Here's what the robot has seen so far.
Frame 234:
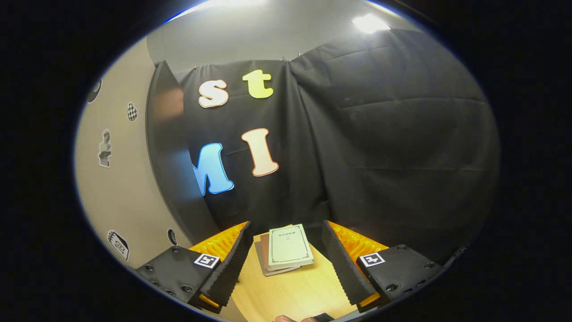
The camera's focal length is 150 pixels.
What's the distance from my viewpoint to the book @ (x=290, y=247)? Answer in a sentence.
That's 19.4 in.
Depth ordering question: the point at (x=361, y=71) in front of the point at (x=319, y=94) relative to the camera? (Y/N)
Y
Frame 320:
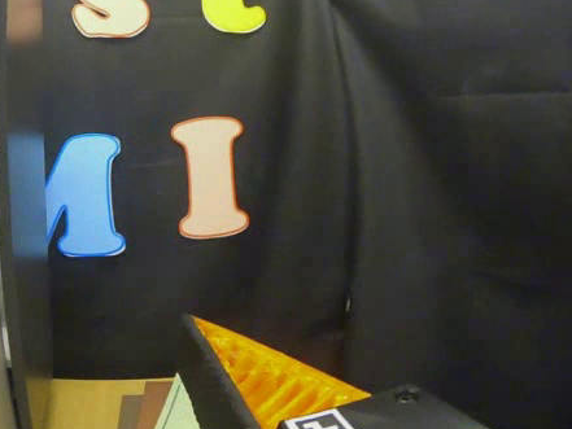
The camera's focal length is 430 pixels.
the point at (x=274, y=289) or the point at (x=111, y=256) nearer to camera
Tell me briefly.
Looks like the point at (x=111, y=256).
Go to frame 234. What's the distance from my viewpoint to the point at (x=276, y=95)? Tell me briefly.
Somewhere near 34.7 in.
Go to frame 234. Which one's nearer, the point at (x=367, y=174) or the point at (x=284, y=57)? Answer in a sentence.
Pretty sure it's the point at (x=367, y=174).
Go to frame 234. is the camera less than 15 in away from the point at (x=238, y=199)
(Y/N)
N
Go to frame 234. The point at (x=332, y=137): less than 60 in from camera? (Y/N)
Y
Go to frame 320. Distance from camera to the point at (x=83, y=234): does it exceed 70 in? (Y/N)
N
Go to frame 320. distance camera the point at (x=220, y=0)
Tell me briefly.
Somewhere near 36.2 in.
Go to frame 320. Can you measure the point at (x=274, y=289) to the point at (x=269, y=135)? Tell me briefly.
Around 17.1 in.
